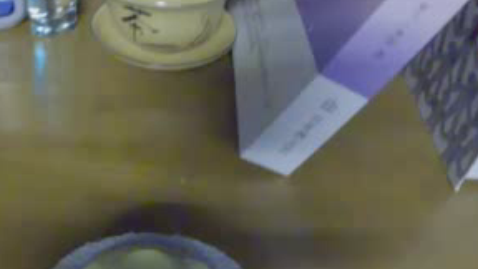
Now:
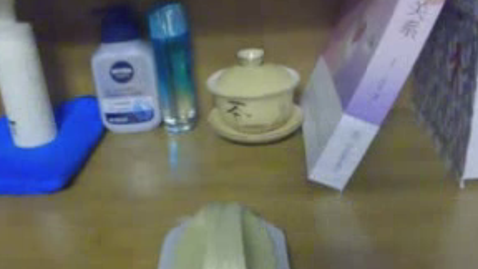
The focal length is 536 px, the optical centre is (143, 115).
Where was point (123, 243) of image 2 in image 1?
out of view
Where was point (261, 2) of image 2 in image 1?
out of view
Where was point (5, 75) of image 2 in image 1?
out of view
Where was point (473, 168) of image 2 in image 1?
out of view
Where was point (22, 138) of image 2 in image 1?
out of view
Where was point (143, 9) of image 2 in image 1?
out of view
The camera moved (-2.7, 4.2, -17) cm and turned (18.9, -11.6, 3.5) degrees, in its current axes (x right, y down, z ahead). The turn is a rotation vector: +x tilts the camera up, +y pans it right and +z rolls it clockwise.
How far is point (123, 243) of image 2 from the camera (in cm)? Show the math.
Match in image 1: out of view, so can't triangulate
Depth by eye ≈ 36.3 cm
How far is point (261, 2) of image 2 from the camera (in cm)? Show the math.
Match in image 1: out of view, so can't triangulate
Depth by eye ≈ 48.8 cm
